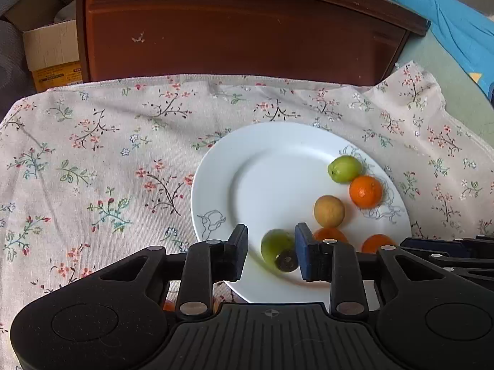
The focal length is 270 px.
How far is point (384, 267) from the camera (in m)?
0.082
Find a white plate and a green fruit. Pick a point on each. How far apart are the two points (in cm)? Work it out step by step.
White plate: pixel (257, 177), depth ~ 24.1 cm
Green fruit: pixel (343, 168), depth ~ 24.9 cm
Gap in the image plane ~ 8.2 cm
Depth gap = 24.9 - 24.1 = 0.8 cm
Total distance = sqrt(gap in the image plane**2 + depth gap**2) = sqrt(8.2**2 + 0.8**2) = 8.2 cm
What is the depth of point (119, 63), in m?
0.253
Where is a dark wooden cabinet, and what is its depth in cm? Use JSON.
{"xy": [236, 25], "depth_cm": 27.1}
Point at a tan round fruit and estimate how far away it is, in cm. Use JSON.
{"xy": [329, 211], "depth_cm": 21.1}
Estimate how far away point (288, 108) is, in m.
0.312
